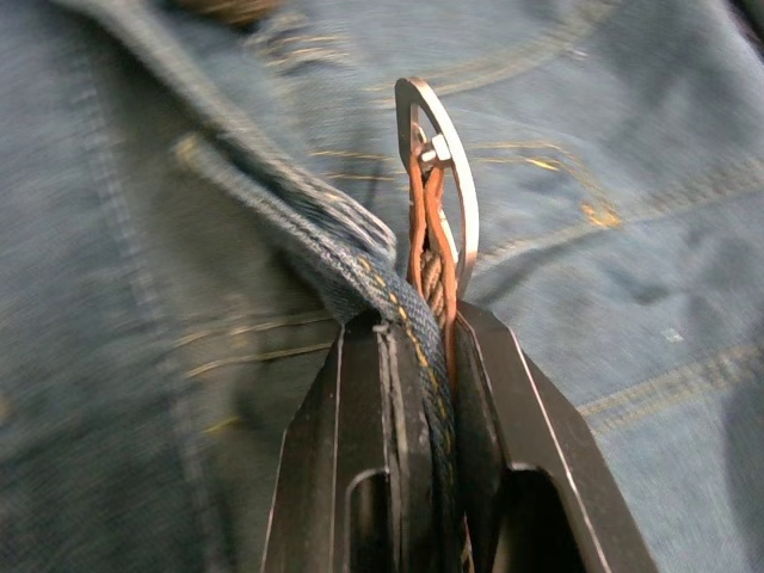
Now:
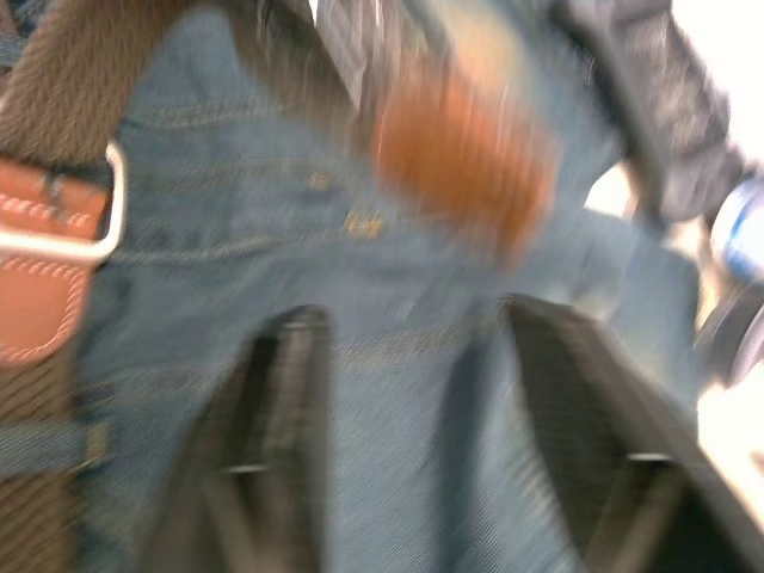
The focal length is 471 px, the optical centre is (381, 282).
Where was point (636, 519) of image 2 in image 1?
on the gripper
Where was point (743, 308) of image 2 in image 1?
out of view
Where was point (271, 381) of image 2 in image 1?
on the gripper
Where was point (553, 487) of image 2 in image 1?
on the gripper
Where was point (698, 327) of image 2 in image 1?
out of view
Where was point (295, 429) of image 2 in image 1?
on the gripper
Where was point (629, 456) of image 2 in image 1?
on the gripper
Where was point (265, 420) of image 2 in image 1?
on the gripper
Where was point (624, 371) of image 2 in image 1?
on the gripper
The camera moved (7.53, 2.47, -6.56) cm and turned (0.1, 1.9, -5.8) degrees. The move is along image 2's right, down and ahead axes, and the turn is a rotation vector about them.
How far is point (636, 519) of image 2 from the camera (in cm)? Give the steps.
Same point in image 1: it moves with the camera, so can't triangulate
Depth ≈ 6.1 cm
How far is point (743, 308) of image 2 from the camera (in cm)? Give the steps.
Same point in image 1: out of view, so can't triangulate
Depth ≈ 37.7 cm
